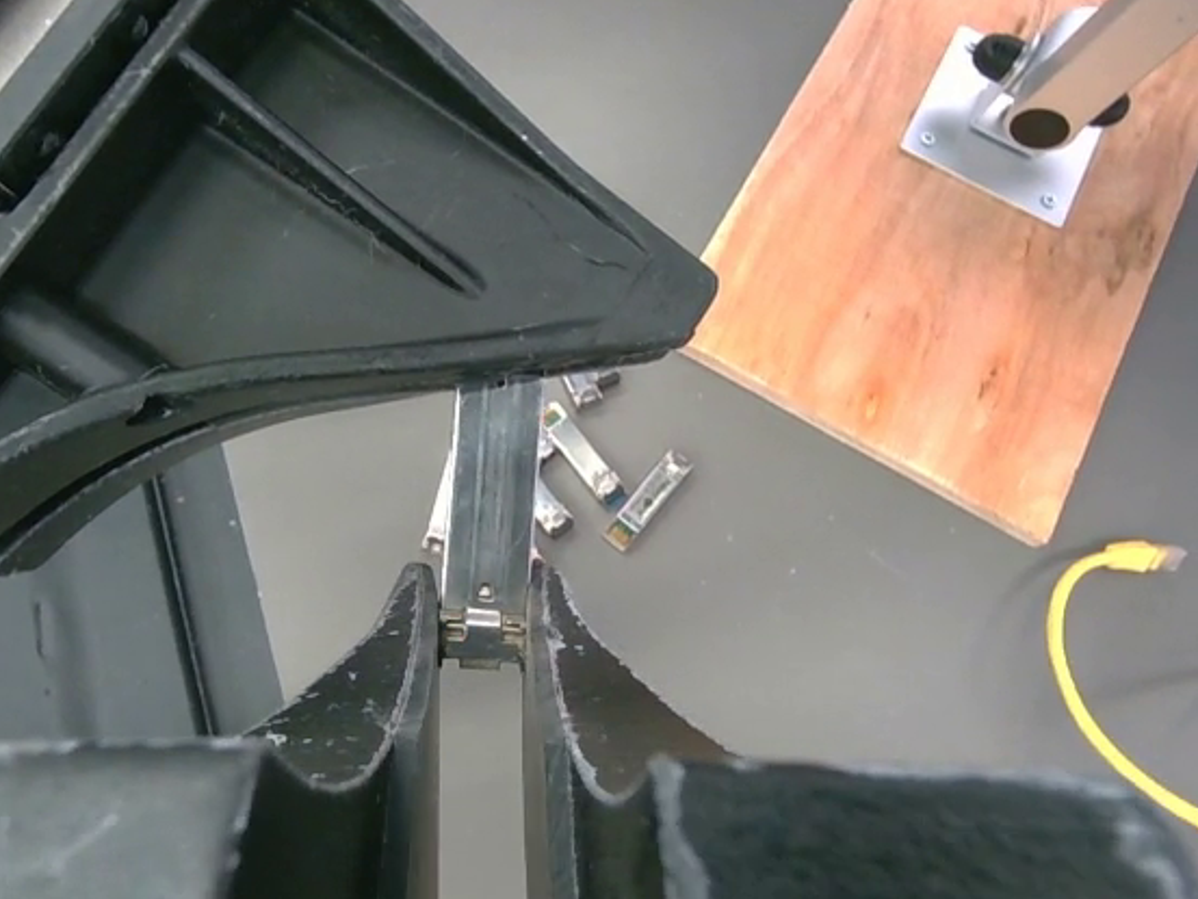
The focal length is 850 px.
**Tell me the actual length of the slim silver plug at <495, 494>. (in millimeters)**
43 millimeters

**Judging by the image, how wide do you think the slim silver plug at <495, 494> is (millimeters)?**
13 millimeters

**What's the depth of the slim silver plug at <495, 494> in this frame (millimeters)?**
129 millimeters

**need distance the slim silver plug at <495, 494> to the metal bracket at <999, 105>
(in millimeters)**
469 millimeters

